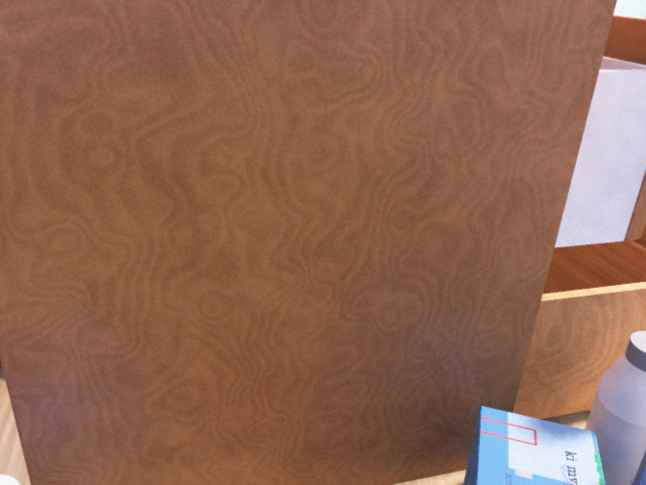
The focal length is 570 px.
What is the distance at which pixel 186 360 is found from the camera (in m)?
0.312

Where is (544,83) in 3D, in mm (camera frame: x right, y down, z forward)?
(116, -83, 300)

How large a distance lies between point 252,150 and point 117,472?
20.8cm

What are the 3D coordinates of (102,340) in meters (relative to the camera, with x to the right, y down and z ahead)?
(-0.114, 0.050, 0.292)

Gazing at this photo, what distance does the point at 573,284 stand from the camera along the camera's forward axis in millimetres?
565

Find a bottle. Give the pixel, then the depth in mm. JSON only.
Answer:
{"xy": [632, 403], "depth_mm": 370}

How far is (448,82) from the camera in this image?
0.932ft

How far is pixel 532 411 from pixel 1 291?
0.380 metres

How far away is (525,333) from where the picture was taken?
37.7cm

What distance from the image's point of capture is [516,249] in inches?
13.53

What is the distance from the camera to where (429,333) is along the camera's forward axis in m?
0.353

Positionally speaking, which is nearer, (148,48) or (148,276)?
(148,48)

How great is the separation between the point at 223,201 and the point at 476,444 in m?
0.223

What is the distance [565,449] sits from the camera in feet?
1.144

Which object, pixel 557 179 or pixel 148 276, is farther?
pixel 557 179

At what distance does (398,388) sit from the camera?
0.366 metres

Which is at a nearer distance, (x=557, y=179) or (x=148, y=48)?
(x=148, y=48)

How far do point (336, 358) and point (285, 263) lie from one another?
0.075 meters
